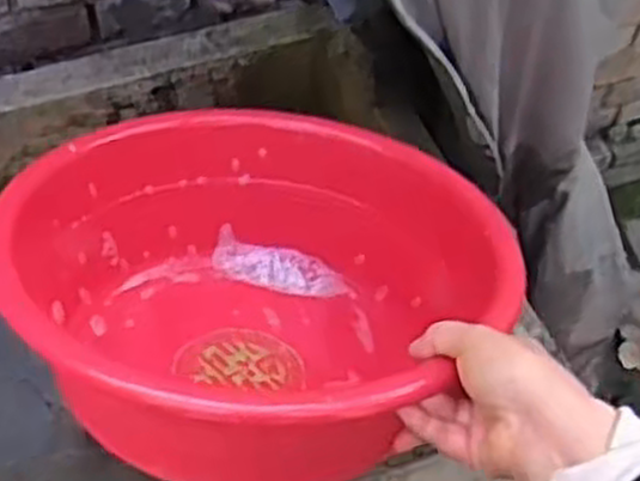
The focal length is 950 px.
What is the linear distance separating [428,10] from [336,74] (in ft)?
0.96

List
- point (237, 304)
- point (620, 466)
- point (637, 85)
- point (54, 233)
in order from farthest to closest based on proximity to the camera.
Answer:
point (637, 85) > point (237, 304) > point (54, 233) > point (620, 466)

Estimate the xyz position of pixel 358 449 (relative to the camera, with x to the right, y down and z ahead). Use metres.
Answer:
(0.024, 0.133, 0.605)

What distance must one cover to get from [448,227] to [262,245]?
177 millimetres

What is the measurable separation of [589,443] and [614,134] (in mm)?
1310

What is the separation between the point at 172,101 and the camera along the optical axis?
1010mm

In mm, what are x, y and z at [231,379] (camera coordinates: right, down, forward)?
(-65, 102, 684)

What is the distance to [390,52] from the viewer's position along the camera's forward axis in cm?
92.3

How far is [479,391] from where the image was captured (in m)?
0.50

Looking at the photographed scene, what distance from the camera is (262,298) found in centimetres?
76.5

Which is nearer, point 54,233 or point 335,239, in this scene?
point 54,233

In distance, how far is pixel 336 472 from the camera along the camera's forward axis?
0.62 metres

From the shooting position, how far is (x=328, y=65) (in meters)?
1.03

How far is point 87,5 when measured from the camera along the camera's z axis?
1.05 meters

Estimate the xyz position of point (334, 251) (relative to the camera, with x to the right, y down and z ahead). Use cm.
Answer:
(1.1, 0.9, 78.0)

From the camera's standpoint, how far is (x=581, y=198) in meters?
0.93

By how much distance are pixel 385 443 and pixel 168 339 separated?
195 millimetres

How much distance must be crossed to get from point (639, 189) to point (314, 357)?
3.916ft

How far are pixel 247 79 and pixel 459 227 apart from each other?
16.66 inches

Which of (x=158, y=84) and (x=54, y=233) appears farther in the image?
(x=158, y=84)

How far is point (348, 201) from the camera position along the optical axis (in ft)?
2.51

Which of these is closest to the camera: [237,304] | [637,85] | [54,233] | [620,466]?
[620,466]

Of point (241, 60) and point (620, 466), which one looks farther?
point (241, 60)
